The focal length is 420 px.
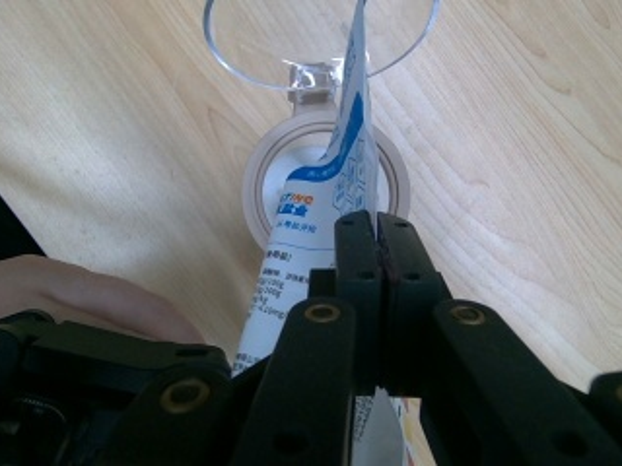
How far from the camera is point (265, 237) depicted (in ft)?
0.639

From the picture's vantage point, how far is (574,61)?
11.86 inches

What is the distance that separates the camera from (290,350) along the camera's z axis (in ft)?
0.213

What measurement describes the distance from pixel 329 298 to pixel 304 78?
128 millimetres

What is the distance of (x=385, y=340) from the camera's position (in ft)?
0.277

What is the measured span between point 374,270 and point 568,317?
27.9 cm

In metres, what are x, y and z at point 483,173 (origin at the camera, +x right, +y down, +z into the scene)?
(0.123, -0.042, 0.295)

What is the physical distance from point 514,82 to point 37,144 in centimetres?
32.7

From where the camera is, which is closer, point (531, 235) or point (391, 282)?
point (391, 282)

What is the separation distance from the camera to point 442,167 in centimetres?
29.4

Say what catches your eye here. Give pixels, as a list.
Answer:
- pale ring (265, 185)
- clear plastic cup (313, 59)
- pouch (327, 195)

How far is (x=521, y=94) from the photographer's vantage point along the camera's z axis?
0.298m

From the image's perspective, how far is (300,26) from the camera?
0.291 m

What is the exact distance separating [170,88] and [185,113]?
0.064 ft

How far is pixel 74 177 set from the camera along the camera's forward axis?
0.919 ft

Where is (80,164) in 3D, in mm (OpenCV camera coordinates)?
(-148, -45, 281)

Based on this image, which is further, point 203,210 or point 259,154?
point 203,210
